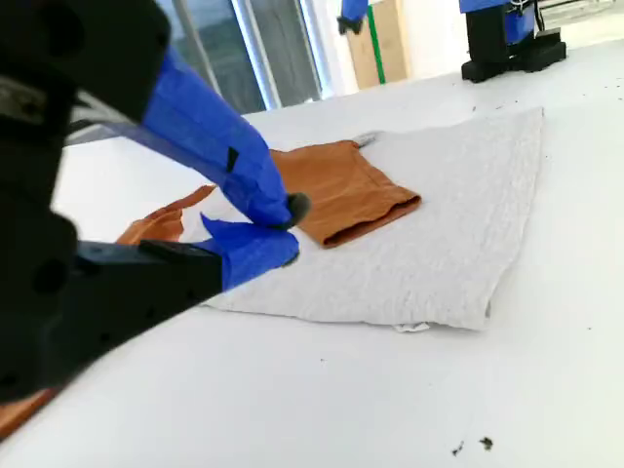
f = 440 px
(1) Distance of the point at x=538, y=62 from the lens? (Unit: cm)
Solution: 57.1 centimeters.
